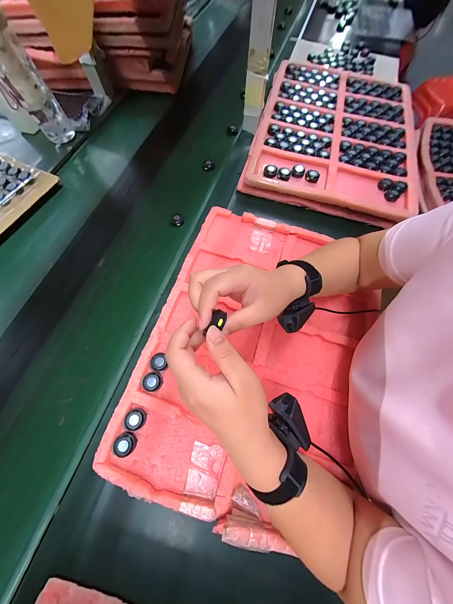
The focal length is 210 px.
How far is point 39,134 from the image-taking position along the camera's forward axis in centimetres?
58.0

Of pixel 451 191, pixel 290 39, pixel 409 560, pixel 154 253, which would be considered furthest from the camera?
pixel 290 39

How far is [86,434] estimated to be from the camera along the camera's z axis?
1.069ft

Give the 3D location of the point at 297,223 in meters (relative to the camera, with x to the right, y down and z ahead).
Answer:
(0.171, -0.190, 0.508)

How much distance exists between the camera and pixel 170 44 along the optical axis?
0.559 meters

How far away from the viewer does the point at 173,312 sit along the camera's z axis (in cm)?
37.0

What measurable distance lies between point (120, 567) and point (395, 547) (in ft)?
1.073

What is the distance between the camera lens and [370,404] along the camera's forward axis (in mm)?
258

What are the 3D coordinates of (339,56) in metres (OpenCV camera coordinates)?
(0.415, -0.902, 0.770)

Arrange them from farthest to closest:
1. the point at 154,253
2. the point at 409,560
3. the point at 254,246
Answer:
1. the point at 154,253
2. the point at 254,246
3. the point at 409,560

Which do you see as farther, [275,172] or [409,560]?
[275,172]

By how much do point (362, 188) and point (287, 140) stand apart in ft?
0.700

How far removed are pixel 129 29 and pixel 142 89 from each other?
124 millimetres

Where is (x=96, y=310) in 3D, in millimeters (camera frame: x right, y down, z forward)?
(-252, 16, 406)

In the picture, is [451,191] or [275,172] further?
[451,191]

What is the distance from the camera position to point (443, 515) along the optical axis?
0.541 ft

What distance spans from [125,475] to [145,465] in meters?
0.026

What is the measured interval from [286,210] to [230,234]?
6.43 inches

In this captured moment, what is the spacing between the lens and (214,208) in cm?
45.6

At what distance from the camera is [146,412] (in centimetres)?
31.9

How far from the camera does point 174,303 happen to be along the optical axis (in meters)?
0.372

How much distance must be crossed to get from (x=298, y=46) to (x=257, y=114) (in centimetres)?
53.9

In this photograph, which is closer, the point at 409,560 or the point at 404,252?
the point at 409,560
